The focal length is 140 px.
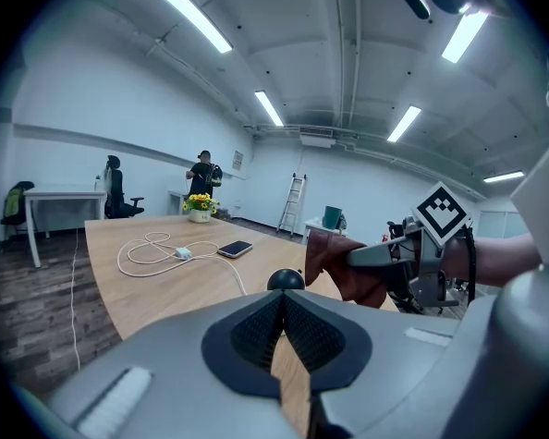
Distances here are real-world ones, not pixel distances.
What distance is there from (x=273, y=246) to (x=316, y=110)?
3.65 m

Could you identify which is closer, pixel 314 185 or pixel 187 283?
pixel 187 283

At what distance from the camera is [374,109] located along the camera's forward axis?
224.1 centimetres

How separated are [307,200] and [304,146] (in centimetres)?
172.5

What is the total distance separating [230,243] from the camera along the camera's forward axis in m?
0.60

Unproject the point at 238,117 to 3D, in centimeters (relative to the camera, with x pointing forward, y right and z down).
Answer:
(342.5, -103.0, -287.5)

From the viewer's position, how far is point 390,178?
315.7 centimetres

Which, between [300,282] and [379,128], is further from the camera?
[379,128]

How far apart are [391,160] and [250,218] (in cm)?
459.3

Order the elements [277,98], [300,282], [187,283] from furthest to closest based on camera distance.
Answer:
[277,98] → [187,283] → [300,282]

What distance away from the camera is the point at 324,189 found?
3.84 m

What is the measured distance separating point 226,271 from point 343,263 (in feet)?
1.02

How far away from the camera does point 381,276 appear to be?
6.85 inches

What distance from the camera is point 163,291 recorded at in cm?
23.1

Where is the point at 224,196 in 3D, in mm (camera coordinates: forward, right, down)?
(3963, -1473, -678)

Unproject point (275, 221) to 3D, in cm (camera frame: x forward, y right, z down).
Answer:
(435.2, 4.2, 5.6)

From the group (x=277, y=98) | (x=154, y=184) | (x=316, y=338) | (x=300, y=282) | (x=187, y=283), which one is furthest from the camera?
(x=277, y=98)

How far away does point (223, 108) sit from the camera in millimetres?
2955

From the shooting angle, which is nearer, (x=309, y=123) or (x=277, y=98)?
(x=277, y=98)

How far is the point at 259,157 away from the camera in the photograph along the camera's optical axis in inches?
180.17

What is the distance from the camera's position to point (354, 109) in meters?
2.50

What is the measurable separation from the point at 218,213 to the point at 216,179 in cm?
141.9

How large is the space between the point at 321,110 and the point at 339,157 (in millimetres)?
1462
